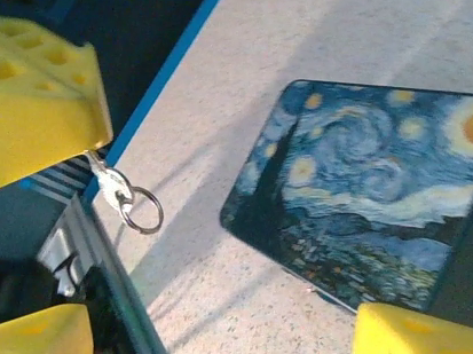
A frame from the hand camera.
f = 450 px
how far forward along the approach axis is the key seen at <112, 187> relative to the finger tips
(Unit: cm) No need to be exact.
5cm
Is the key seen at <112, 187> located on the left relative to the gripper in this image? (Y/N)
Y
